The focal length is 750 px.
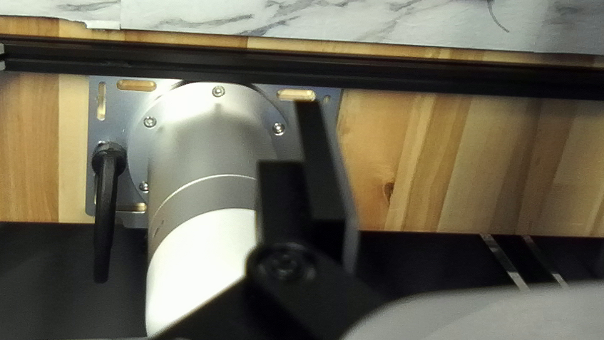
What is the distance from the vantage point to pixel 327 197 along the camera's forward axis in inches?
4.57

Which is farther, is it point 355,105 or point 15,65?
point 355,105

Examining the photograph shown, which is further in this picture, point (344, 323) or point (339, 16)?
point (339, 16)

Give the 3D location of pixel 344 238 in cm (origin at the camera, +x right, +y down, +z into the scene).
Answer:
(0.6, 1.0, 11.4)

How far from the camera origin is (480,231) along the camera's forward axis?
66.7 centimetres

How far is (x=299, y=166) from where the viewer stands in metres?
0.133

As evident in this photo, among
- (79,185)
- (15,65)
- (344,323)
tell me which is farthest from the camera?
(79,185)

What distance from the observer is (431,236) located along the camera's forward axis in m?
0.680

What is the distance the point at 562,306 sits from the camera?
0.271 ft

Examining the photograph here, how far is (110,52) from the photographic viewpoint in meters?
0.511

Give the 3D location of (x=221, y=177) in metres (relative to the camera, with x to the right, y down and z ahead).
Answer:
(-0.047, 0.004, 0.435)

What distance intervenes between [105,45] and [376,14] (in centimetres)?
19.4

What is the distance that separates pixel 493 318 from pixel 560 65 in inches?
21.55

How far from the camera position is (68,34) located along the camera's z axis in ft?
1.665

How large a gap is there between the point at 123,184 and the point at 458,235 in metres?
0.296

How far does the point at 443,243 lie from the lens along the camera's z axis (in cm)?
68.4

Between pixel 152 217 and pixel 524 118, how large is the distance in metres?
0.311

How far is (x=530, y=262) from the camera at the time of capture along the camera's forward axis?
679 mm

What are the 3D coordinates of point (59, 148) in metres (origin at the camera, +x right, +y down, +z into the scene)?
(-0.183, -0.016, 0.552)

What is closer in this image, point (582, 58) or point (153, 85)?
point (153, 85)

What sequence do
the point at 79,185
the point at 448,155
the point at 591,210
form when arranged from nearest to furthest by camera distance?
the point at 79,185, the point at 448,155, the point at 591,210

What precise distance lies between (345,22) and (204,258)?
0.740 feet
